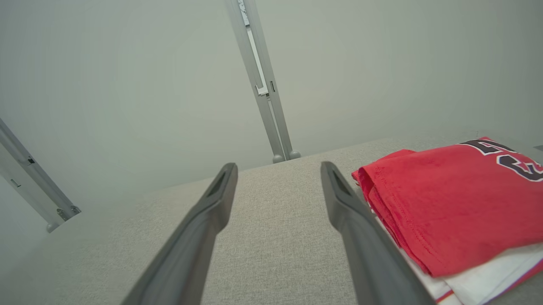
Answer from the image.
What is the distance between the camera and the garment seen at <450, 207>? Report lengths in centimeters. 20 cm
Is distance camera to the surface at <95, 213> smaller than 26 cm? no
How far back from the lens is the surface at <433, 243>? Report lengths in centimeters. 19 cm
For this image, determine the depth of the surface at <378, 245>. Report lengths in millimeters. 64 mm
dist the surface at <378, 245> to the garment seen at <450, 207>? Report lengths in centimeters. 20 cm
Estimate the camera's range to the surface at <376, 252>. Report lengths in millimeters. 63 mm
